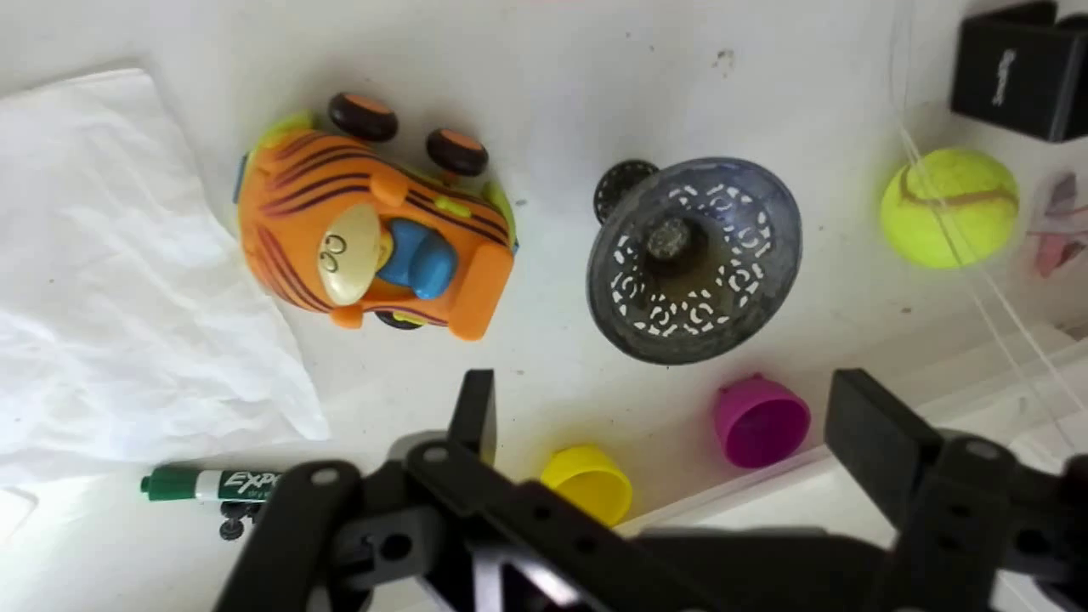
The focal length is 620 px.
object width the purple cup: 5.9 centimeters.
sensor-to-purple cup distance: 41.3 centimeters.
